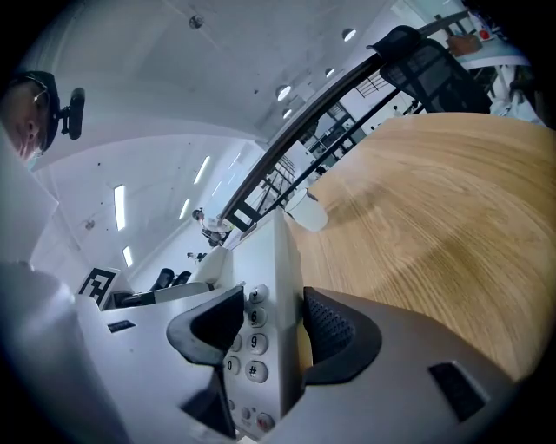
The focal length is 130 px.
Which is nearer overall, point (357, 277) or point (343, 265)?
point (357, 277)

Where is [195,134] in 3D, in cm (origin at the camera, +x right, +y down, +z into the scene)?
(-117.5, -130.0, 154.0)

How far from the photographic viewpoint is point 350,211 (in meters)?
0.269

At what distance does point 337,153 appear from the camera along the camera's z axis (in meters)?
5.627

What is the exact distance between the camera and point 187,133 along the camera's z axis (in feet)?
4.441

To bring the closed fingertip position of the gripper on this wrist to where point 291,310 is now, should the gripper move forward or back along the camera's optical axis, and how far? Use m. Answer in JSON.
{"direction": "back", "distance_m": 0.026}

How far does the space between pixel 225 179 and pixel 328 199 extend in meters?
5.460

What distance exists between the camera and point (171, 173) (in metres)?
3.475

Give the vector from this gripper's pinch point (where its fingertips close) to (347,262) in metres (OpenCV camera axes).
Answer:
(0.125, 0.012, 0.090)

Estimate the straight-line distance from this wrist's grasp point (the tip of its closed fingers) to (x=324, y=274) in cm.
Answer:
15.4

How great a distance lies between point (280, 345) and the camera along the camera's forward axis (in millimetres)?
62

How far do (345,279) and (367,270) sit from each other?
36 millimetres

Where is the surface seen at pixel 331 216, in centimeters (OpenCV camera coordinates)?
(13.9, -1.7, 31.5)

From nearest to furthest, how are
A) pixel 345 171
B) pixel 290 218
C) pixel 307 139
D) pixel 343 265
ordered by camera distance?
pixel 343 265, pixel 345 171, pixel 290 218, pixel 307 139

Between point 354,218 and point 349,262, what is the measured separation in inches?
3.84

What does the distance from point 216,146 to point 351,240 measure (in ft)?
17.932

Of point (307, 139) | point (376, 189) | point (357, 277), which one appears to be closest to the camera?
point (357, 277)

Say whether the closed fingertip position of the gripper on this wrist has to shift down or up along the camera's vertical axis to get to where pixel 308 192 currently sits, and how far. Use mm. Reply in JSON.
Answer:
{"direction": "up", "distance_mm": 121}

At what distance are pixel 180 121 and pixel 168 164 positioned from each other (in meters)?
2.963

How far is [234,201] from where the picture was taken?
2.766 feet

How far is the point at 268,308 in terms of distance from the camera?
0.084 meters

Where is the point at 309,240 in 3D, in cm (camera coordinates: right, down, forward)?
(8.5, 4.4, 32.6)

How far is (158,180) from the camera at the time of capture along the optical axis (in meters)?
3.099

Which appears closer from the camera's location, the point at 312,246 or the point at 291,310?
the point at 291,310

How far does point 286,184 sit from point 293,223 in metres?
2.504

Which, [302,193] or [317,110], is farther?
[317,110]

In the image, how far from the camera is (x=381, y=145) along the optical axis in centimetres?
30.8
